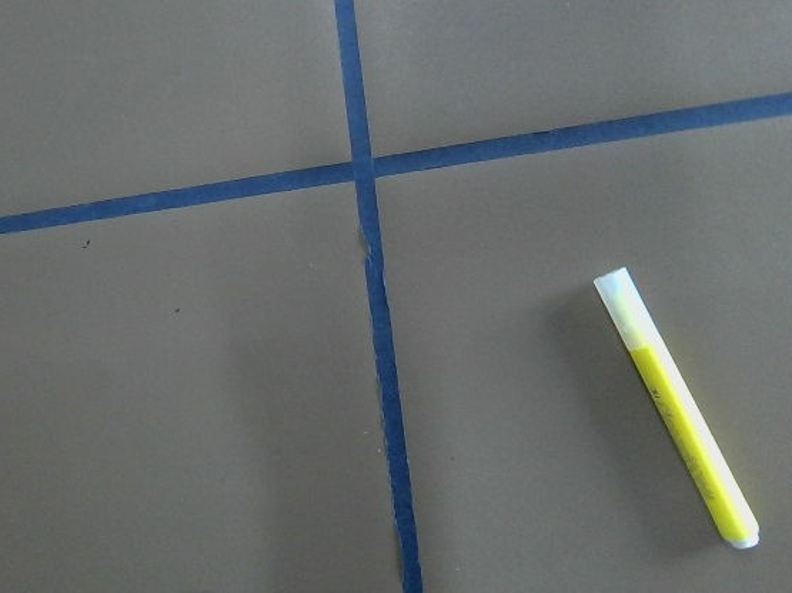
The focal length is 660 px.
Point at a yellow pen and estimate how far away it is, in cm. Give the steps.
Pixel: (677, 406)
Endpoints: (610, 273), (748, 548)
Size in the image = sqrt((748 - 610)^2 + (548 - 273)^2) = 308 px
Real size ≈ 13.4 cm
Distance = focal length * real size / size in the image = 660 * 13.4 / 308 = 28.7 cm
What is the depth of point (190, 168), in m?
0.355
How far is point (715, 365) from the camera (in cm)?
30.1
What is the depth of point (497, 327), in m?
0.321
